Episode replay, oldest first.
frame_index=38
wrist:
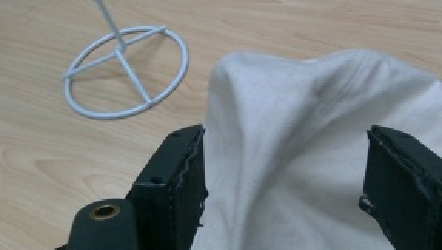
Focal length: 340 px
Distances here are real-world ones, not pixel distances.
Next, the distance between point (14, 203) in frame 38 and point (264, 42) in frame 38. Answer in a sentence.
The estimated distance from point (264, 42) in frame 38 to point (14, 203) in frame 38 is 0.278 m.

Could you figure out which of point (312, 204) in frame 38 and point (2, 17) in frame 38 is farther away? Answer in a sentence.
Comparing point (312, 204) in frame 38 with point (2, 17) in frame 38, the object at greater depth is point (2, 17) in frame 38.

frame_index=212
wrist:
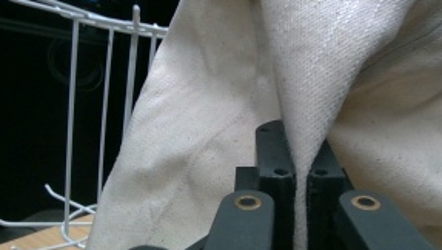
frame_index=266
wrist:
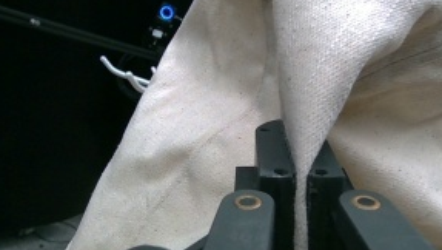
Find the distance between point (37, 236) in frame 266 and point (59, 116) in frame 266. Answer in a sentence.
Point (59, 116) in frame 266 lies at a distance from point (37, 236) in frame 266 of about 0.661 m.

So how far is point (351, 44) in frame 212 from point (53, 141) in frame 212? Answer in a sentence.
In the real scene, point (351, 44) in frame 212 and point (53, 141) in frame 212 are separated by 1.719 m, point to point.

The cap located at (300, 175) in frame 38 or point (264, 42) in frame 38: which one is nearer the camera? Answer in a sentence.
Measured from the camera, the closer of the cap located at (300, 175) in frame 38 and point (264, 42) in frame 38 is the cap located at (300, 175) in frame 38.

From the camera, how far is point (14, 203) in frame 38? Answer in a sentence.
Point (14, 203) in frame 38 appears at a camera distance of 0.302 m.

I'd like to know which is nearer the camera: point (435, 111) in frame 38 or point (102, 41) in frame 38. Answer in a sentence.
Of point (435, 111) in frame 38 and point (102, 41) in frame 38, the shallower in depth is point (435, 111) in frame 38.

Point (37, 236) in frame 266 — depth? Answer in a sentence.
The distance from the camera to point (37, 236) in frame 266 is 1.685 m.

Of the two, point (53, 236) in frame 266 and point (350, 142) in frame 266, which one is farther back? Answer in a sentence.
Of point (53, 236) in frame 266 and point (350, 142) in frame 266, the one farther from the camera is point (53, 236) in frame 266.

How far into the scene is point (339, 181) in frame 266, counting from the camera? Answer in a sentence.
From the lens, point (339, 181) in frame 266 is about 0.078 m away.

